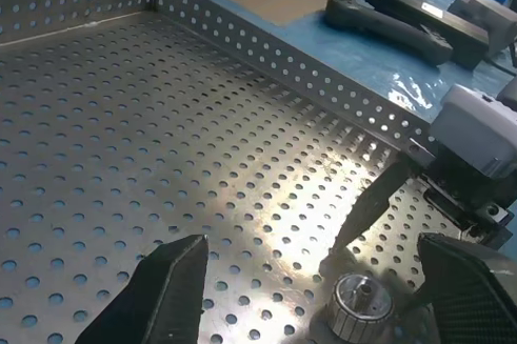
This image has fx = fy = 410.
### From this vantage point, how far off is the shiny round metal roller at column 361, row 304? Roughly is fine.
231 millimetres

### Would a 10 millimetres slot accommodate the shiny round metal roller at column 361, row 304 widthwise?
no

